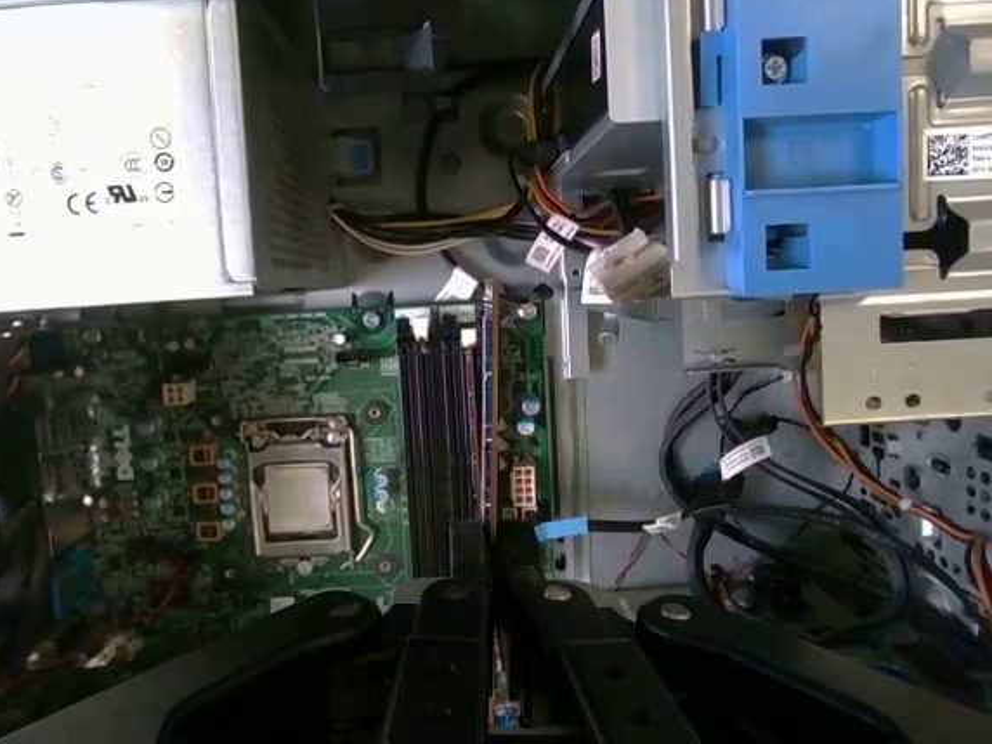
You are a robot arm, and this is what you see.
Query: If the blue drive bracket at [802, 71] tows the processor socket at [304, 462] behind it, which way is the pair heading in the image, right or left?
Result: right
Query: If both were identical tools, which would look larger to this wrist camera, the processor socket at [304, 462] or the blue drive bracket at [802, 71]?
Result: the blue drive bracket
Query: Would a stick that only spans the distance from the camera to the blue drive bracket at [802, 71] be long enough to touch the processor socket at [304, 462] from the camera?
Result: no
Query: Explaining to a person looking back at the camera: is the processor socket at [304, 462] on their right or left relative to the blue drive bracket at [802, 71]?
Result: right
